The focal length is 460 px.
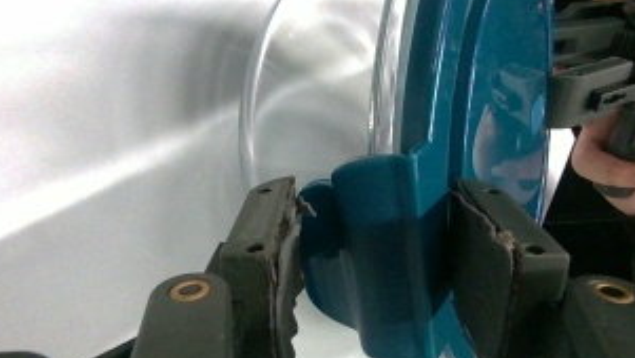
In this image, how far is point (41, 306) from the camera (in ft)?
0.384

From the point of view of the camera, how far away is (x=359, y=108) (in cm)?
21.2

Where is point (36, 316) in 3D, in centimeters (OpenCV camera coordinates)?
(-7.1, 3.5, 11.6)

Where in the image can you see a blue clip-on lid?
(475,129)

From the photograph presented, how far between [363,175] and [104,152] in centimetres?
9.0

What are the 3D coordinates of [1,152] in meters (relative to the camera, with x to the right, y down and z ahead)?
(-0.084, -0.007, 0.124)

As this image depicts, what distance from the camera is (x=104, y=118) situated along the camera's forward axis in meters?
0.147

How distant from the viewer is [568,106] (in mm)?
184

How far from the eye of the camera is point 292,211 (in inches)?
3.76

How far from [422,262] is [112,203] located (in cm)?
9.5

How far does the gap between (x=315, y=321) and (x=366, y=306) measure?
79mm

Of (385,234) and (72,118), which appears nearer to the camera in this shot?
(385,234)

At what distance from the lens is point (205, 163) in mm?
166

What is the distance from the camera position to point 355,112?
0.688 ft

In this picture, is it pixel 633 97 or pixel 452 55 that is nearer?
pixel 452 55

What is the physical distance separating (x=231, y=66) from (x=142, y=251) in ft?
0.288

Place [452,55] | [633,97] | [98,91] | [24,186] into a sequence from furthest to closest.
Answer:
[633,97] → [98,91] → [24,186] → [452,55]

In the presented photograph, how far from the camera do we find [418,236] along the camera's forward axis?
92 mm
